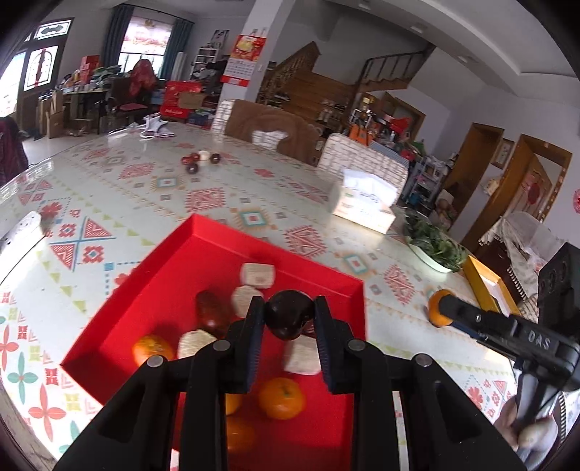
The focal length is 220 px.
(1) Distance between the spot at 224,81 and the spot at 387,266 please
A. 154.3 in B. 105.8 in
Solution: B.
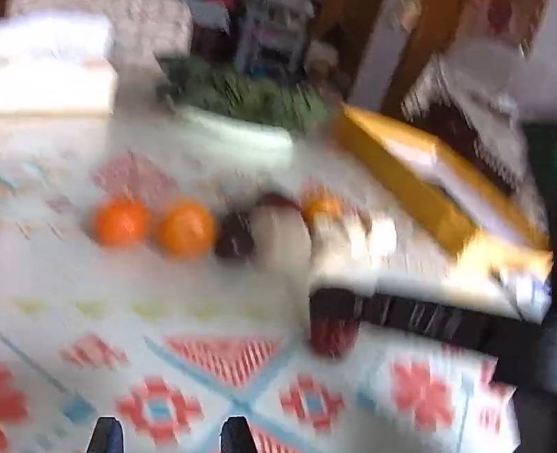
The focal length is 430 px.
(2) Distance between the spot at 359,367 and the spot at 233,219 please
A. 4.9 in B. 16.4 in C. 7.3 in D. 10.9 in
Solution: A.
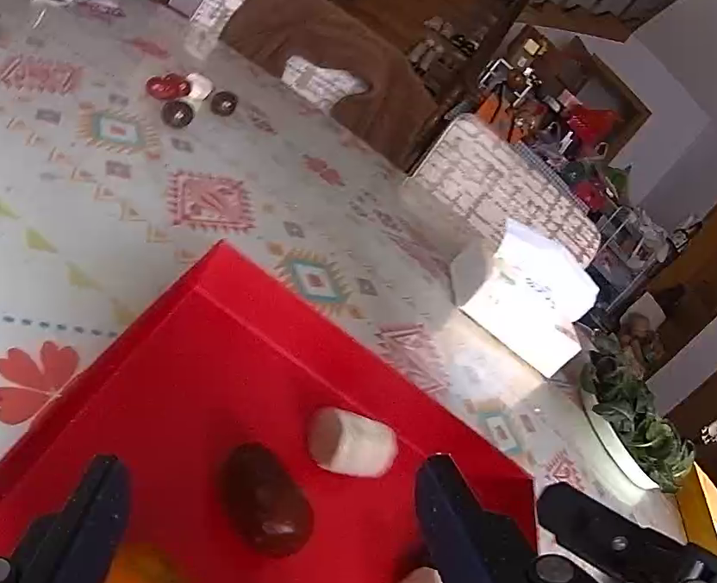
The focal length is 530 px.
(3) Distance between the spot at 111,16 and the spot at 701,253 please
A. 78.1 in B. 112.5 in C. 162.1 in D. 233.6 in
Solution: C.
